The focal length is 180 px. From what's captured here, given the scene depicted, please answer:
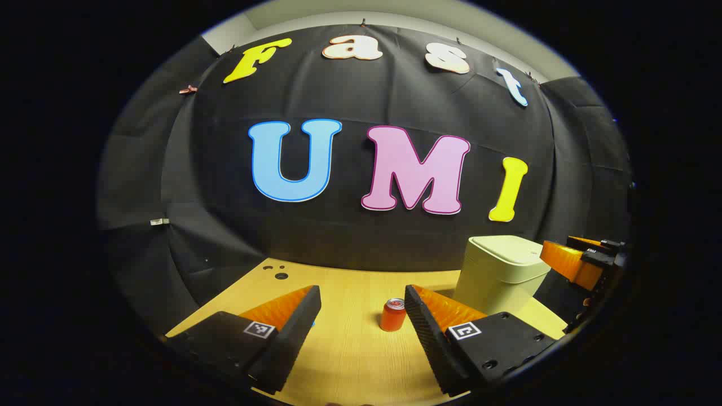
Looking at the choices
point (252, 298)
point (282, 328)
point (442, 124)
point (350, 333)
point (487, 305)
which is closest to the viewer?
point (282, 328)

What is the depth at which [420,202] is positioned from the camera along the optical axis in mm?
583

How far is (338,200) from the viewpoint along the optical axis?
1.972 ft

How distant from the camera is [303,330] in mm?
95

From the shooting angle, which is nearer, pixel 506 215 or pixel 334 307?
pixel 334 307

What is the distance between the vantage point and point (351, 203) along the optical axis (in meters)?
0.60

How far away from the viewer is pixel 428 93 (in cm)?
49.4

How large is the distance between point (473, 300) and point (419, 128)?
59.4 centimetres

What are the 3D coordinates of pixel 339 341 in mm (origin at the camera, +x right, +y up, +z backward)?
(-54, -376, -331)

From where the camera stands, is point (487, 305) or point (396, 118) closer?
point (487, 305)

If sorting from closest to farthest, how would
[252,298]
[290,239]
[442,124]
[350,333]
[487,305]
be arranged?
[487,305] → [350,333] → [252,298] → [442,124] → [290,239]

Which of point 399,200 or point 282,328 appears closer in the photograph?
point 282,328

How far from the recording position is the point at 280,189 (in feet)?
1.89

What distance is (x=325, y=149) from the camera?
21.64 inches

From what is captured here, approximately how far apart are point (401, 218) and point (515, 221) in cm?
51.0

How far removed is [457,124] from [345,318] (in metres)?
0.81

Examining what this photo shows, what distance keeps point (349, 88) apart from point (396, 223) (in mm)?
567

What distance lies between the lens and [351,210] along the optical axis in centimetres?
61.0

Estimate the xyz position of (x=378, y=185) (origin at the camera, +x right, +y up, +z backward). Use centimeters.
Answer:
(5.5, 8.6, -57.9)

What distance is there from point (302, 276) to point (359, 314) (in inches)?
11.79

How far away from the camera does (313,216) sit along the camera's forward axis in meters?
0.62

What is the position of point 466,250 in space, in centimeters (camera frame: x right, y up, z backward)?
(26.5, -12.0, -38.7)

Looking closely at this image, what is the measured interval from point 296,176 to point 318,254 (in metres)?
0.36
